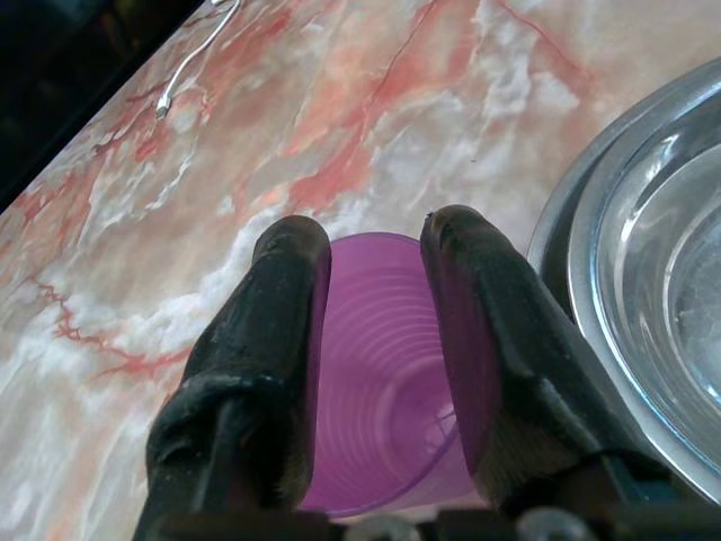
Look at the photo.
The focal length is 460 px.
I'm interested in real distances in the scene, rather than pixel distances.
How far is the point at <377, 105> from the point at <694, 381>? 0.240 m
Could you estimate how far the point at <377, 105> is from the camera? 0.310 m
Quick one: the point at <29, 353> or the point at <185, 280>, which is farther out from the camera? The point at <29, 353>
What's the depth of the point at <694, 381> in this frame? 0.138 m
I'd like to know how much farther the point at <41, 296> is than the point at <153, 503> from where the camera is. 0.363 m
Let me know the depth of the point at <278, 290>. 0.069 m
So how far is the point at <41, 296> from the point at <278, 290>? 0.456 m
